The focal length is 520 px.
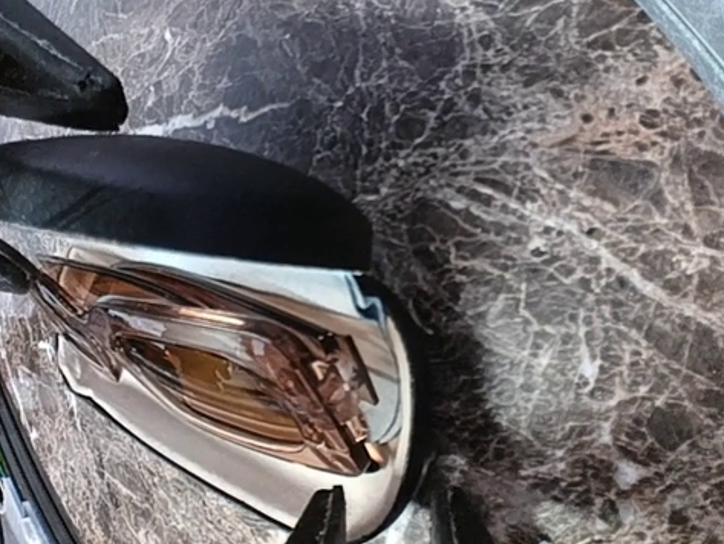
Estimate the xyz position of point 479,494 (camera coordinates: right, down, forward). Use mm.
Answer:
(24, 46, 99)

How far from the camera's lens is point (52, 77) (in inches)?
3.76

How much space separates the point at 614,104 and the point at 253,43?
4.33 inches

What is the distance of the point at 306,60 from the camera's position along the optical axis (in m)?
0.133

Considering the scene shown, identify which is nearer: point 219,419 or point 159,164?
point 159,164

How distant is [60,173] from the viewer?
0.074 metres

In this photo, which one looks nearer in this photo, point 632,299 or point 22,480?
point 632,299

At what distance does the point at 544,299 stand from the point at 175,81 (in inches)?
5.99

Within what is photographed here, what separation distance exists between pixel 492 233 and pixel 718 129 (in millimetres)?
47

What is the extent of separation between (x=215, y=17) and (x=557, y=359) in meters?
0.155

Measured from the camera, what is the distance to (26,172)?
3.04 inches

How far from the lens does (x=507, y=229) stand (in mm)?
97

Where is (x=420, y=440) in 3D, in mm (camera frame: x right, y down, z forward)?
(11, 34, 101)

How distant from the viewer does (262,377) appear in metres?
0.105

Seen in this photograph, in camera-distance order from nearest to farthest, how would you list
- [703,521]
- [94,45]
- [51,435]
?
[703,521], [94,45], [51,435]

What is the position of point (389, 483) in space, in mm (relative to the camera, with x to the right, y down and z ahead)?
(5, 42, 99)

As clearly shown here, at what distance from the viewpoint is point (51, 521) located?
0.274 metres

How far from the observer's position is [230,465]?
12.0 centimetres

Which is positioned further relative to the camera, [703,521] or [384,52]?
[384,52]

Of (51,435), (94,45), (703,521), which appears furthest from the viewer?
(51,435)

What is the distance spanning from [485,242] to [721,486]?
6.4 centimetres

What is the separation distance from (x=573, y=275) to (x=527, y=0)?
57 mm

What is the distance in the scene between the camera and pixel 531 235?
9.4cm
